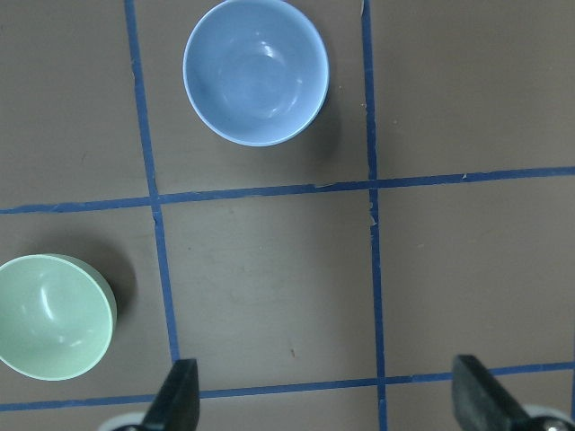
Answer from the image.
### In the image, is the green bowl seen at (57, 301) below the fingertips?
no

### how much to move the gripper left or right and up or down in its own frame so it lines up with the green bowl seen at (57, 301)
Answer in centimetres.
left: 27.5 and down: 7.1

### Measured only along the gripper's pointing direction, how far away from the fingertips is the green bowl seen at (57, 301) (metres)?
0.297

